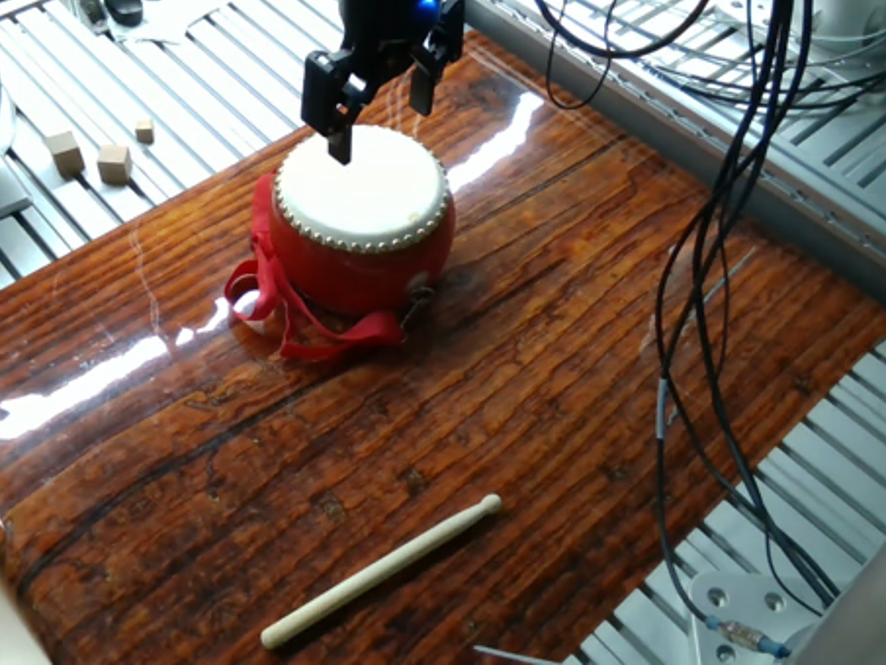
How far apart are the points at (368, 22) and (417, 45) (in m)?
0.06
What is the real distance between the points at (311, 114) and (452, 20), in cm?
13.3
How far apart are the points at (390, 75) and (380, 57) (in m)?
0.03
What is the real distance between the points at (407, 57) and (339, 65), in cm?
7.4
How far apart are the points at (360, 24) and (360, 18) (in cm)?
0.5
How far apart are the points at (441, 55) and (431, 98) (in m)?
0.04
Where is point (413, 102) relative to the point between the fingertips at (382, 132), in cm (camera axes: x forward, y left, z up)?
1.9, -2.7, 2.8
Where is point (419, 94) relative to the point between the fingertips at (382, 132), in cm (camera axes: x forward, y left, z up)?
0.7, -3.1, 3.2
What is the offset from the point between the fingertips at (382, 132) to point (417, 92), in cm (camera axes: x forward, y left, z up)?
0.8, -2.9, 3.4
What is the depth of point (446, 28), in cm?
70.5
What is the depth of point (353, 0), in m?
0.62
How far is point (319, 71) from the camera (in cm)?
63.8
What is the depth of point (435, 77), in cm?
73.0
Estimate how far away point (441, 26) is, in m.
0.71
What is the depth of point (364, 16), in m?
0.62
